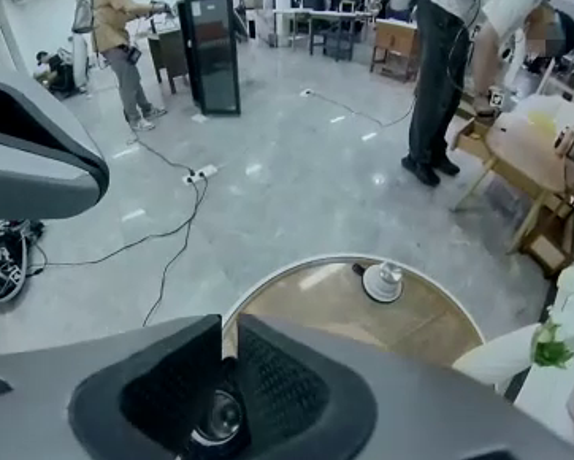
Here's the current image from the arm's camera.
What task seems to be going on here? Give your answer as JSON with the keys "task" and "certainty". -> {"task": "the gripper appears to be working at or near a round table with a white object on it, but the exact goal is unclear", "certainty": "low"}
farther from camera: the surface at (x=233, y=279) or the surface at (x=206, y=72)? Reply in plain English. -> Ranking the surface at (x=233, y=279) and the surface at (x=206, y=72) by depth, the farther comes out as the surface at (x=206, y=72).
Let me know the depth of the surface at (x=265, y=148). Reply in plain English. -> The distance between the camera and the surface at (x=265, y=148) comes out to 1.67 metres.
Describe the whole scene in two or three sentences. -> Dark gripper jaws fill the bottom of the view, with a round, light-rimmed wooden tabletop holding a white object just beyond them. Cables and power strips lie across a shiny grey floor. People stand among desks and tables farther back, with a tall dark cabinet near the top, and part of a green plant shows at the right edge.
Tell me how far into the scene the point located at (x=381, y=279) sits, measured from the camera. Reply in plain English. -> In this image, the depth of the point located at (x=381, y=279) is roughly 0.51 metres.
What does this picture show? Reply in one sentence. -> A wrist or gripper camera looks past dark gripper jaws at a round wooden-topped table with a white object on it, in a busy room with a shiny grey floor and several people.
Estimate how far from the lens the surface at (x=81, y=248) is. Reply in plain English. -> In this image, the depth of the surface at (x=81, y=248) is roughly 1.00 metres.
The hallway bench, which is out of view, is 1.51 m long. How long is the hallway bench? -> 1.51 m
